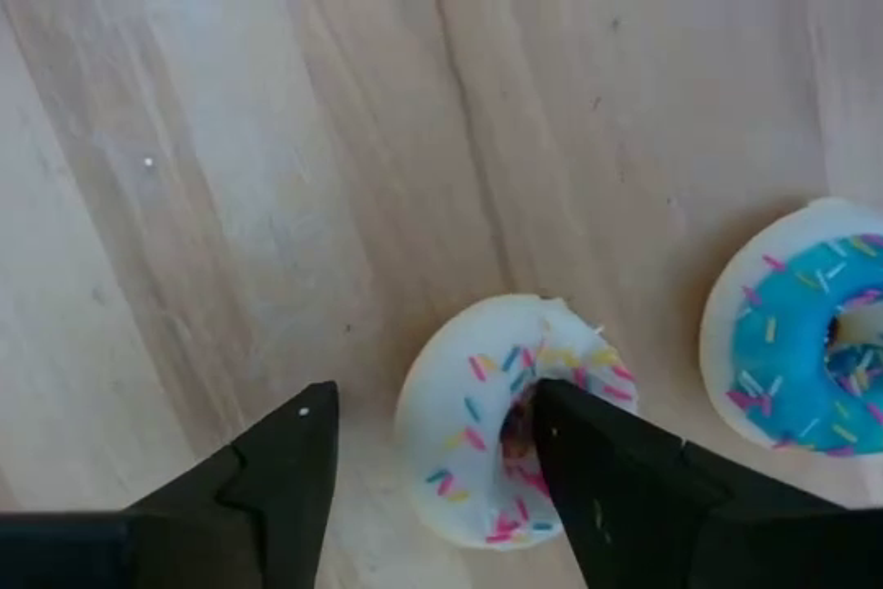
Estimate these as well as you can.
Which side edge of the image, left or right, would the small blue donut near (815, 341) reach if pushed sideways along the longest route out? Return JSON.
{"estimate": "left"}
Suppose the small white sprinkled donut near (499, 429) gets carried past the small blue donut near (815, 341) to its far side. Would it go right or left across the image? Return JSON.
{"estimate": "right"}
